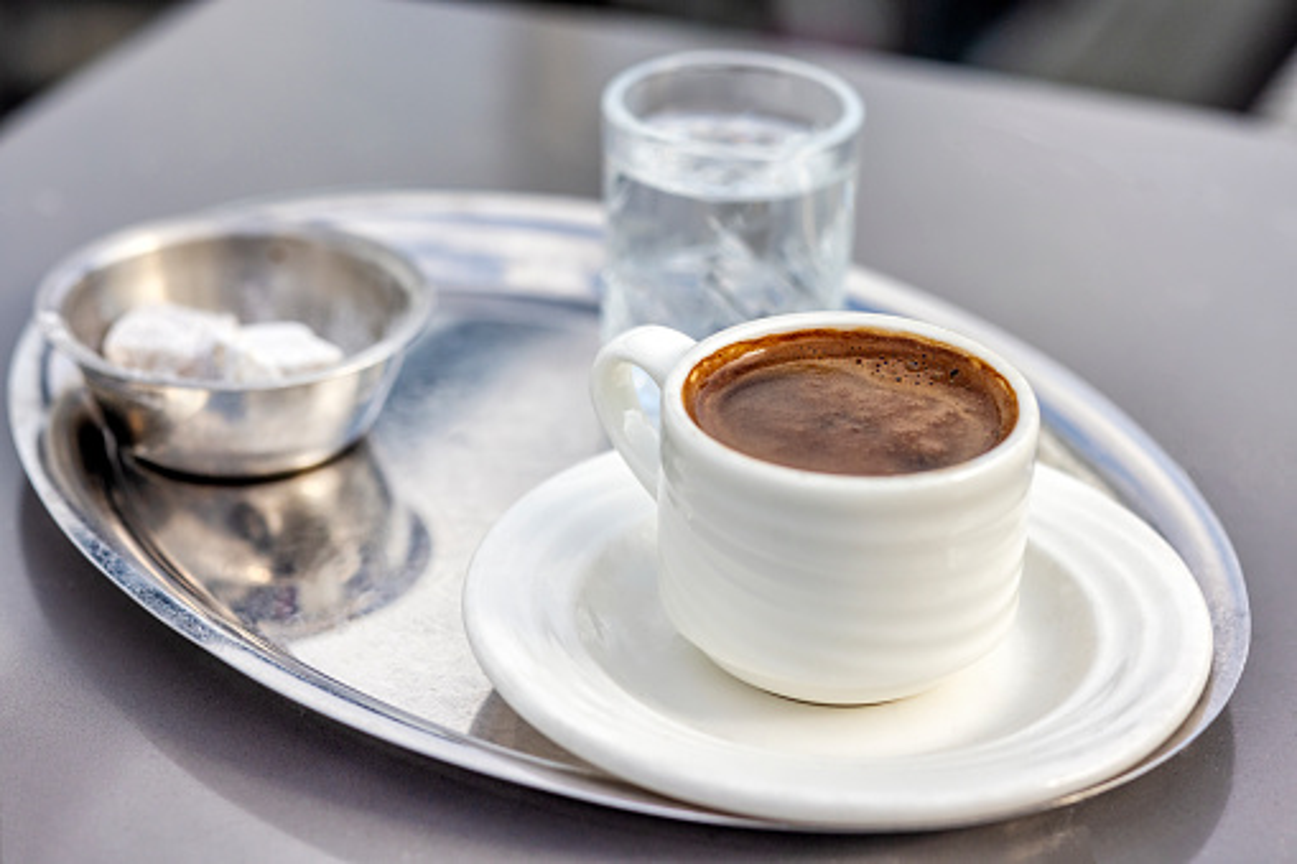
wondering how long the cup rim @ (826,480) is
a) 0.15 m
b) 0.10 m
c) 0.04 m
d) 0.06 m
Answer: d)
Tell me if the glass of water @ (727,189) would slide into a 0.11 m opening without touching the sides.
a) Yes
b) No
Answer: a)
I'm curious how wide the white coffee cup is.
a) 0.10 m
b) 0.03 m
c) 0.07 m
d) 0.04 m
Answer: c)
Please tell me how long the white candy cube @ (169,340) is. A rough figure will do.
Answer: 0.03 m
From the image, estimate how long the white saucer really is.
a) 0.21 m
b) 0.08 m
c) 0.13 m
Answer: c)
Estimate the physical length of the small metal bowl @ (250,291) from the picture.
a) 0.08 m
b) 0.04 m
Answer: a)
